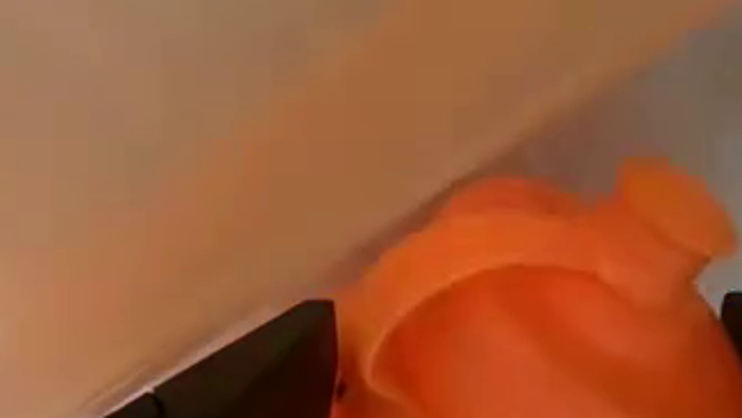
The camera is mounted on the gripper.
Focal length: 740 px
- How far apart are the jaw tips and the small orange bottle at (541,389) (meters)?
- 0.018 m
